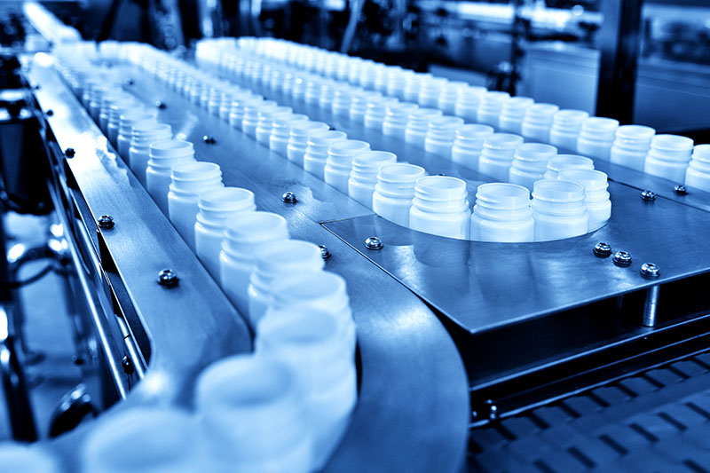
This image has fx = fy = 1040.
lens-to-plastic container seen at [244, 250] distance: 28.9 inches.
